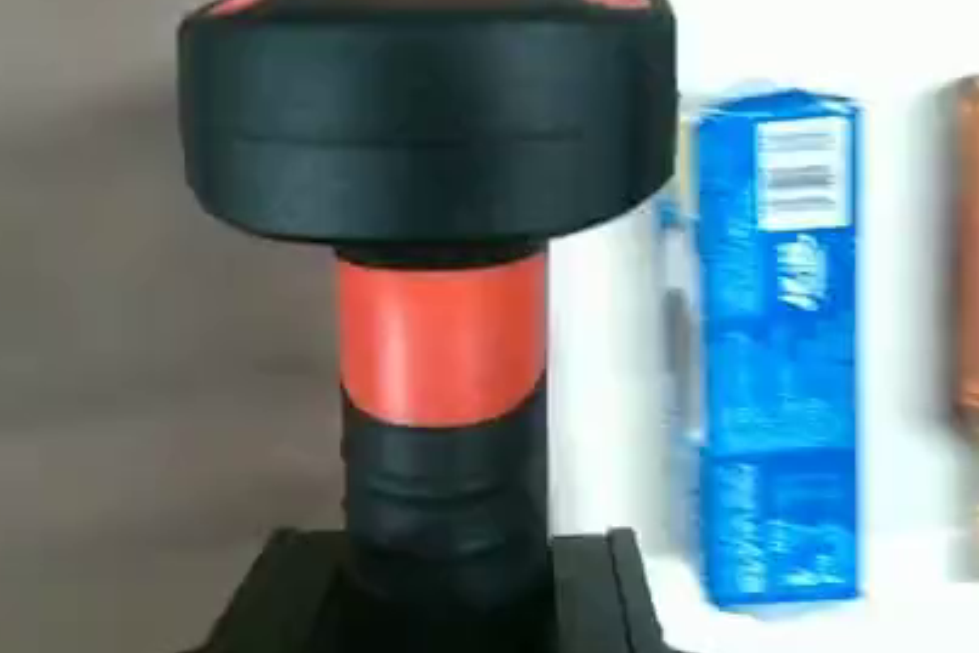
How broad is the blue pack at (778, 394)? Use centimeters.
5.2 cm
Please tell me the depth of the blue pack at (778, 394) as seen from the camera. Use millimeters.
308 mm
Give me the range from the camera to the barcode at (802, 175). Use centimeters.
28.8 cm
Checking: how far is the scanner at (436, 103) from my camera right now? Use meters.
0.085 m
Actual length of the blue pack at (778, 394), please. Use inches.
6.9 in
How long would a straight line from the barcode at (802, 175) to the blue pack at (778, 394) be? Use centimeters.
7.2 cm
